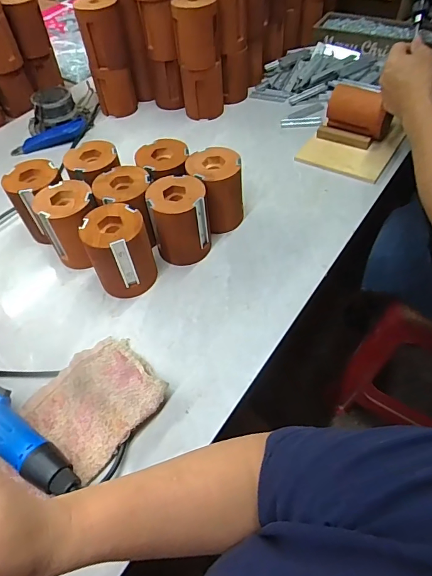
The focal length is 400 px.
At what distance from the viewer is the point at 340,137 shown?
70.4 centimetres

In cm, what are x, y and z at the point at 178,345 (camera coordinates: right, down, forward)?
(-4.6, 7.1, 49.1)

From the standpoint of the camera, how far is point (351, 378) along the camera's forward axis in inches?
40.11

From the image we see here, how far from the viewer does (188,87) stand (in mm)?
766

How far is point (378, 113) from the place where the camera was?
25.52 inches

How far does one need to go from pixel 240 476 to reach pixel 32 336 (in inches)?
13.58

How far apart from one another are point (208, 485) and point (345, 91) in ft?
2.138

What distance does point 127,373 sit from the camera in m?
0.460

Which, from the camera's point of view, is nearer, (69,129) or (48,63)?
(69,129)

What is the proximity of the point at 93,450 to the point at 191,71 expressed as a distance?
0.663 m

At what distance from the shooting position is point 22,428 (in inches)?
15.99

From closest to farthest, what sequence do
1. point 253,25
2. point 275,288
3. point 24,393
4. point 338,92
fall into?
point 24,393, point 275,288, point 338,92, point 253,25

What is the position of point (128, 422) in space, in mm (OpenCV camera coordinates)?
(-91, 140, 414)

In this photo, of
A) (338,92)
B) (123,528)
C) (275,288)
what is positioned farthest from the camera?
(338,92)

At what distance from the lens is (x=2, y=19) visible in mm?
750

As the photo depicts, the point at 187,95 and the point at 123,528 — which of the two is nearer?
the point at 123,528

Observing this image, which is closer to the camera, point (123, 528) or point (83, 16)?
point (123, 528)

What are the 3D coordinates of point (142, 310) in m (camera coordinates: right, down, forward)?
(-0.097, 0.030, 0.526)

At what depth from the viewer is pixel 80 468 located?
1.321 ft

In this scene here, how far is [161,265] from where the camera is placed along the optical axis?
572mm

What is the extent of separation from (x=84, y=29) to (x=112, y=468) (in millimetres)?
738

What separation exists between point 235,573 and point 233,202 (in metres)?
0.443

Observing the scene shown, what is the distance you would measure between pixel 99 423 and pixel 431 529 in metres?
0.349
